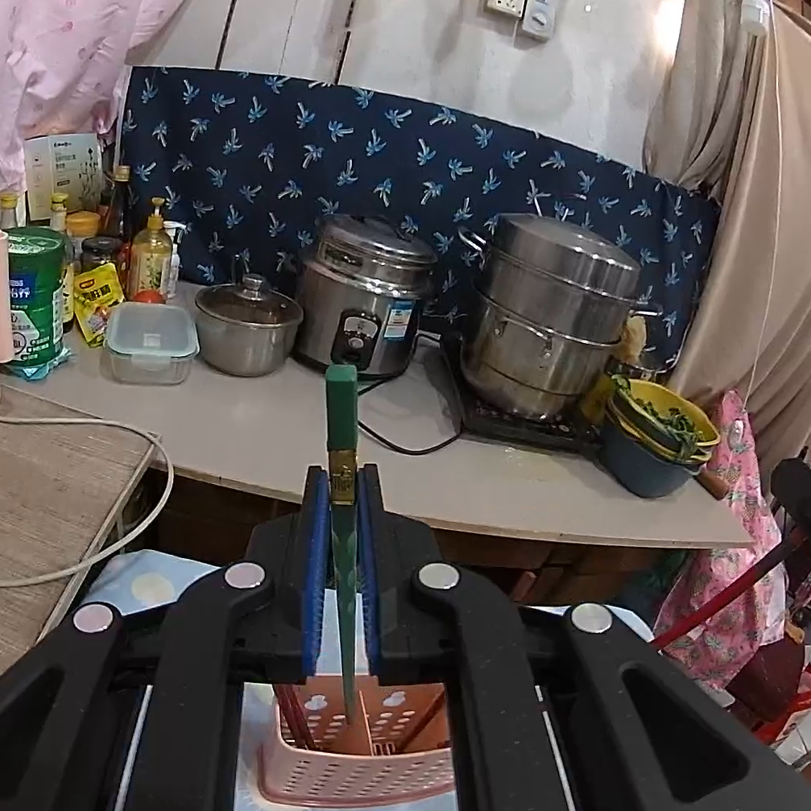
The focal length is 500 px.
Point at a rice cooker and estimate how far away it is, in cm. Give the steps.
Pixel: (365, 287)
Opposite edges: (301, 278), (420, 313)
Span in pixels = sqrt((420 - 301)^2 + (313 - 278)^2) = 124 px
True span: about 22.0 cm
Depth = focal length * true span / span in pixels = 500 * 22.0 / 124 = 88.7 cm
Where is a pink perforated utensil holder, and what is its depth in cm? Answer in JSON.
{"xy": [356, 767], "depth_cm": 23.3}
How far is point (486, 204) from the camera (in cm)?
102.4
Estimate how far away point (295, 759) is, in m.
0.228
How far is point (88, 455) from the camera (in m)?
0.520
